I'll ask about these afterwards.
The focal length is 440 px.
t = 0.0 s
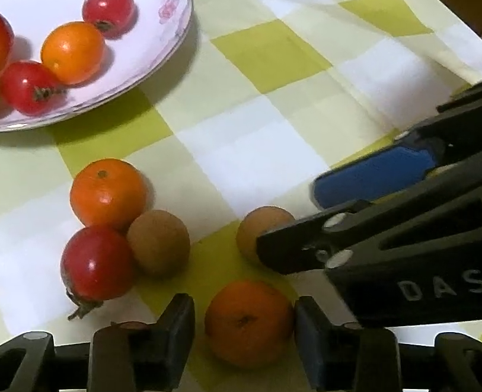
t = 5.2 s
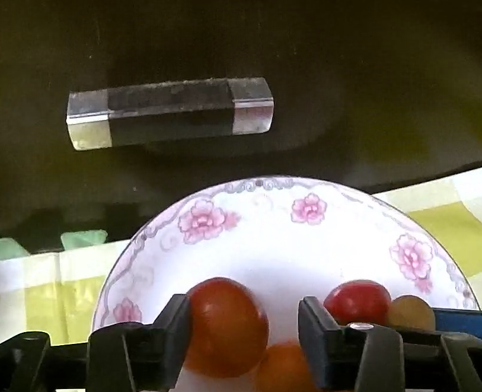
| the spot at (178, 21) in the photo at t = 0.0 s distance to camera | 229 millimetres |
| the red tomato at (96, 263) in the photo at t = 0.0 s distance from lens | 161 millimetres |
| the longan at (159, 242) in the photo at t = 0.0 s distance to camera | 173 millimetres |
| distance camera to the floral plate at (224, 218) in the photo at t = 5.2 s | 236 millimetres |
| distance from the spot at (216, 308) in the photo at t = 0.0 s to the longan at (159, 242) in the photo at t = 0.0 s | 42 millimetres |
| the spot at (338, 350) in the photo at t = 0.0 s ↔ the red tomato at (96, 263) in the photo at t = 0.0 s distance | 99 millimetres |
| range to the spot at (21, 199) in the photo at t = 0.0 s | 193 millimetres |
